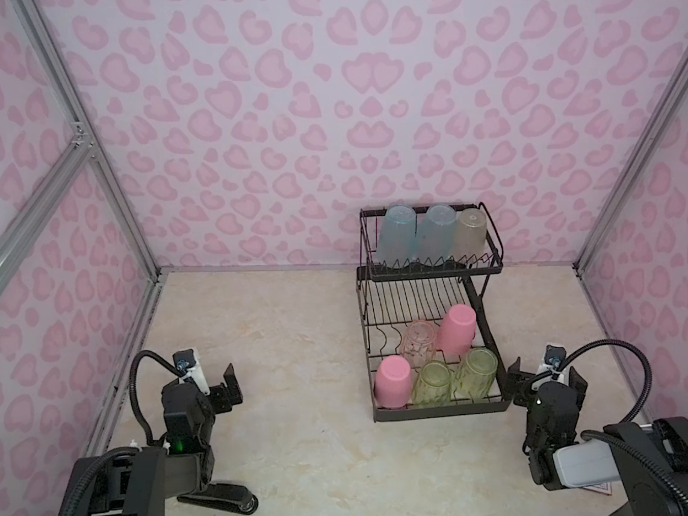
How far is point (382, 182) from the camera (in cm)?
106.4
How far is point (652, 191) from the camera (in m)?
0.999
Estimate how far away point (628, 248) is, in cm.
107.7
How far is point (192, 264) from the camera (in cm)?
125.5
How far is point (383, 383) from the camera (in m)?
0.888
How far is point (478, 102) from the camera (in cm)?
93.4
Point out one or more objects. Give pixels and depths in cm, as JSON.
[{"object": "pink cup front", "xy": [394, 374], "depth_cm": 87.6}, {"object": "orange translucent cup", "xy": [420, 336], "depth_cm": 101.7}, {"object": "black wire dish rack", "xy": [431, 335], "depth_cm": 103.9}]
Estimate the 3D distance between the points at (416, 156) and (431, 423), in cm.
58.9
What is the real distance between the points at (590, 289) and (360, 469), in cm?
82.3
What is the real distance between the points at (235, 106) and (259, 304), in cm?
46.7
